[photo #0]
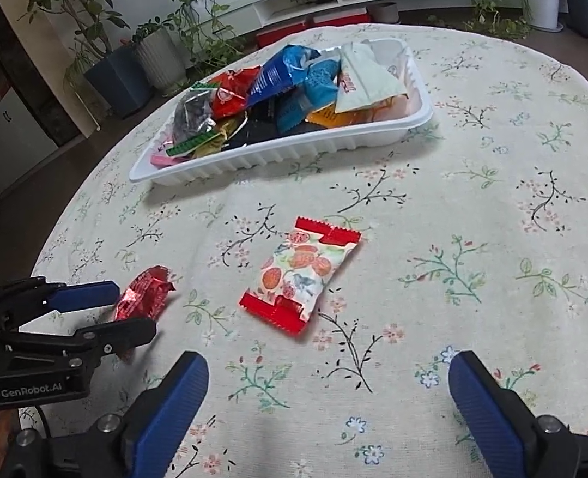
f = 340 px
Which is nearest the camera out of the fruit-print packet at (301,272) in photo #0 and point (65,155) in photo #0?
the fruit-print packet at (301,272) in photo #0
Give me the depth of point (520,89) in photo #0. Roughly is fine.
23 centimeters
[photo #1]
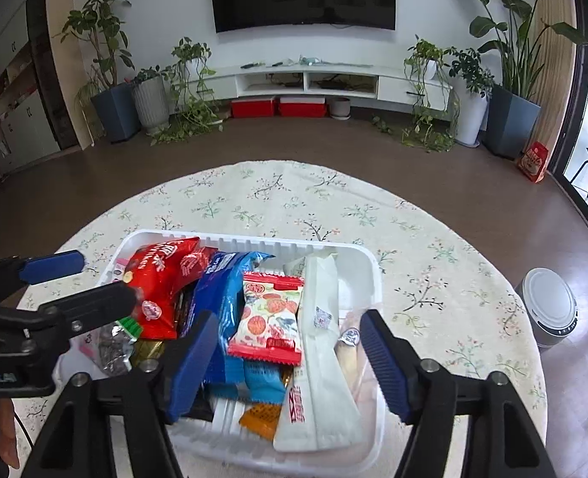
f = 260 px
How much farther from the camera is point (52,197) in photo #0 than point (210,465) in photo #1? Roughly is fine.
188 centimeters
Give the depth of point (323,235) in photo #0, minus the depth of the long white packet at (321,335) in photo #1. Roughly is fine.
4 centimeters
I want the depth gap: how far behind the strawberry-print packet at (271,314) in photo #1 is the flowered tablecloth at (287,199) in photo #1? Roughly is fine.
18 centimeters
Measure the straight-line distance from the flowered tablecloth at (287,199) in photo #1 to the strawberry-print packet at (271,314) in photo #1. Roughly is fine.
21 centimeters
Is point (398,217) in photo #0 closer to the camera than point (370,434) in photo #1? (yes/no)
no
